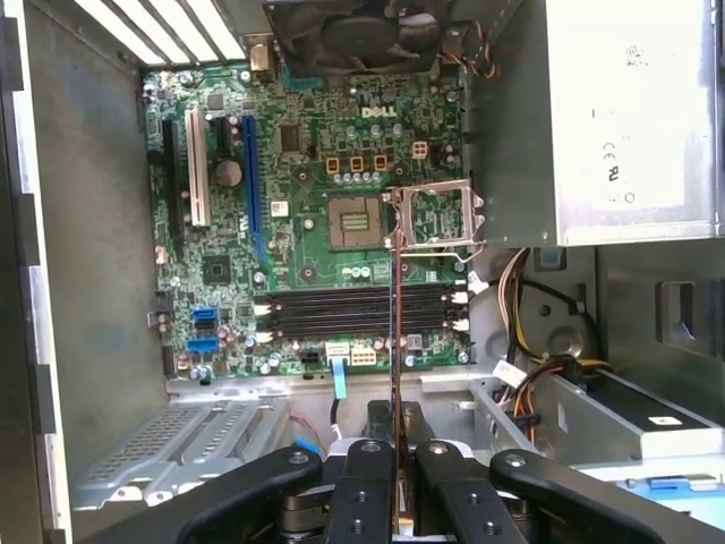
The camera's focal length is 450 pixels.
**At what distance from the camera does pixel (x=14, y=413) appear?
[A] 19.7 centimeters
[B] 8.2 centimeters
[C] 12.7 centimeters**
A

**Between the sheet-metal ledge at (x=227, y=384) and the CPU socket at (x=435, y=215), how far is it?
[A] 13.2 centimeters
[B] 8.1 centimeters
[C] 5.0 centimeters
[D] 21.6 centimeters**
D

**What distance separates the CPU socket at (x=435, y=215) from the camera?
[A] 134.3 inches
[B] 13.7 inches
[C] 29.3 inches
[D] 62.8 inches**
B

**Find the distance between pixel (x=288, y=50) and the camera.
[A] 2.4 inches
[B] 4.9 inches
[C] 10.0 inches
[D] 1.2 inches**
C

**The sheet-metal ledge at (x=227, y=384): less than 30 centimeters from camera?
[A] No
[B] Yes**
A

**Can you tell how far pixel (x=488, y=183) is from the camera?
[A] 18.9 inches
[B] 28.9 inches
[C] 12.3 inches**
C

